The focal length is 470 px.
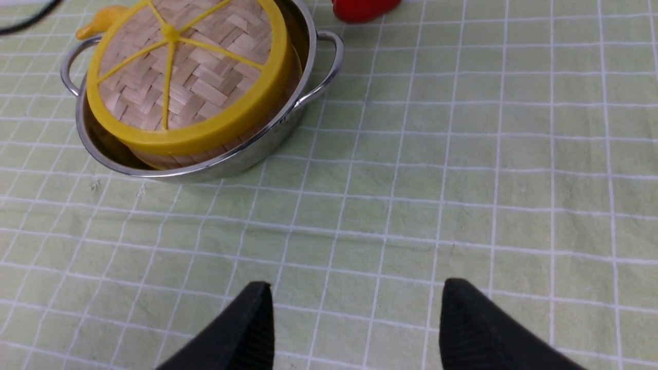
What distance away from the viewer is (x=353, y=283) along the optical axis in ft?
1.418

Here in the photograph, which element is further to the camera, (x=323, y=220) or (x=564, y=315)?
(x=323, y=220)

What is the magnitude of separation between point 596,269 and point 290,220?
0.281 metres

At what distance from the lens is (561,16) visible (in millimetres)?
521

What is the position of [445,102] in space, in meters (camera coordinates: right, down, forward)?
(0.115, -0.098, 0.503)

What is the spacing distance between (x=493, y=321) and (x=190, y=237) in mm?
447

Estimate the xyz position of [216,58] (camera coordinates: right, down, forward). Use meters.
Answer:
(-0.124, -0.136, 0.471)

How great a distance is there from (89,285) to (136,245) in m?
0.062

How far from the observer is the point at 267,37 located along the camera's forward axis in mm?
484

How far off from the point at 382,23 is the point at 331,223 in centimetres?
27.4

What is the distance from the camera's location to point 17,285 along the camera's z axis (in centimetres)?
52.3

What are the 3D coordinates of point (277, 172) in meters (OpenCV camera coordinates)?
(-0.067, -0.022, 0.509)

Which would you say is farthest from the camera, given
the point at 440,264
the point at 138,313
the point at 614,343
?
the point at 138,313

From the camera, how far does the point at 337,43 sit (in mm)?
465

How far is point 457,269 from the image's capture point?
41.6 cm

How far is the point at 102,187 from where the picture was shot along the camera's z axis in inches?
22.07

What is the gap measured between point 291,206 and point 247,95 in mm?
120

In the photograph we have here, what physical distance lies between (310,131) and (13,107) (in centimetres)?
47.0

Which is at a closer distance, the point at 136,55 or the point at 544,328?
the point at 544,328

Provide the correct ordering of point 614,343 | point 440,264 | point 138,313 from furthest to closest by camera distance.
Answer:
point 138,313 → point 440,264 → point 614,343

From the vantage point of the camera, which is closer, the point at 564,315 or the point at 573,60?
the point at 564,315

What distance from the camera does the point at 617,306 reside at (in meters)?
0.373

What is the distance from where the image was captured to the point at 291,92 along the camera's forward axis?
1.589ft
